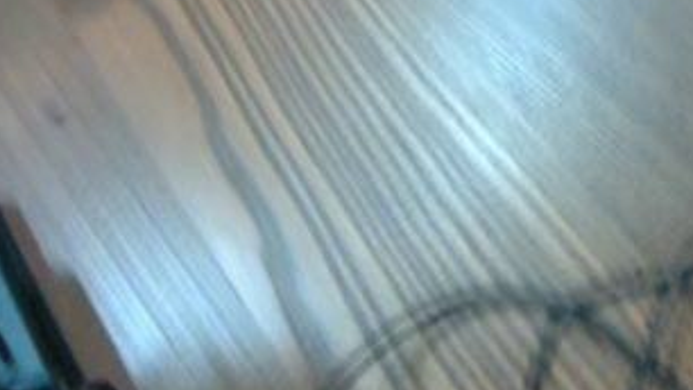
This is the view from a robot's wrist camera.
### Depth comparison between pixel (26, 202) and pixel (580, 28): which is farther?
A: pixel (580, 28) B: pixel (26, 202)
B

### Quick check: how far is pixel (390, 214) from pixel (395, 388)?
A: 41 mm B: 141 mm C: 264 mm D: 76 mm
D

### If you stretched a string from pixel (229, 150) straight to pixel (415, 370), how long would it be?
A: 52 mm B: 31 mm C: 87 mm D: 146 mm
D

